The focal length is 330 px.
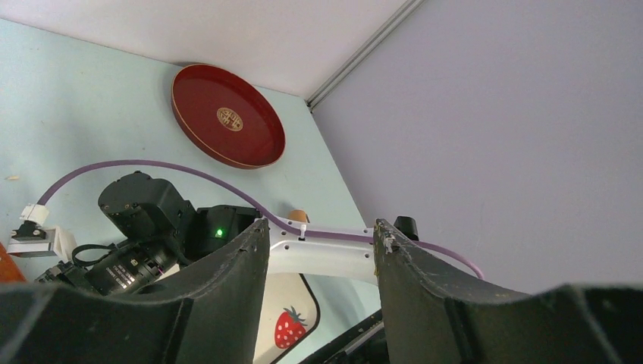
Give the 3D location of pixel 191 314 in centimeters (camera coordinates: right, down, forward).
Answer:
(-2.5, 2.5, 6.0)

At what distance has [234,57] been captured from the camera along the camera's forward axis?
0.829m

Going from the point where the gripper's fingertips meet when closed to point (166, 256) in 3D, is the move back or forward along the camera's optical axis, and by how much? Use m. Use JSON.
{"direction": "forward", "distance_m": 0.215}

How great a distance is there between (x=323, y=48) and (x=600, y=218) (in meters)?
0.802

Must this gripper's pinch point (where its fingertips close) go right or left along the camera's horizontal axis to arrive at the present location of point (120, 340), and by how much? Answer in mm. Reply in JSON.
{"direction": "left", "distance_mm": 27}

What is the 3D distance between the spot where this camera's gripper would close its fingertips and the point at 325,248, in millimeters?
231

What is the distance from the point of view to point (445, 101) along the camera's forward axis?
0.894 meters

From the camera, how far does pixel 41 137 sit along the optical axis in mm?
483

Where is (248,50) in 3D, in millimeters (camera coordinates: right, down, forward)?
(-192, -335, 827)

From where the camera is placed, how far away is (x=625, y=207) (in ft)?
2.220

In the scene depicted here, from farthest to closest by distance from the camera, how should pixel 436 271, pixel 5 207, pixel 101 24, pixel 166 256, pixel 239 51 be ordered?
pixel 239 51 > pixel 101 24 > pixel 5 207 > pixel 166 256 > pixel 436 271

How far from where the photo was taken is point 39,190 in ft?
1.473

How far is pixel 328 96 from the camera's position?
112.6 centimetres

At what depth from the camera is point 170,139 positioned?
2.119 feet

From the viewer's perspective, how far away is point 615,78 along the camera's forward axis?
68.1cm

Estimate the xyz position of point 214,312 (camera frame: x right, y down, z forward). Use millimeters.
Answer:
(-25, 30, 74)

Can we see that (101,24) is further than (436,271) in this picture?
Yes

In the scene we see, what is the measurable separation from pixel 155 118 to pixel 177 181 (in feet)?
0.473

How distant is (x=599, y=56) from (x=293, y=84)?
2.532 feet

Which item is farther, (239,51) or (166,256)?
(239,51)

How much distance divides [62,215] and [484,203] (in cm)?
87.5

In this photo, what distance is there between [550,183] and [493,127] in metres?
0.186

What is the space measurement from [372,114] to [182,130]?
0.579 m

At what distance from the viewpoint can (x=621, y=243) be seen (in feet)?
2.239

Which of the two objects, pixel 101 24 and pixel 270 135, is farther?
pixel 270 135

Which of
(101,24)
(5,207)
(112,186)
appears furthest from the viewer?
(101,24)

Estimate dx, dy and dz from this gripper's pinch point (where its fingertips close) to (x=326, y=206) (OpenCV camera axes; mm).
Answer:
(9, 47, 742)
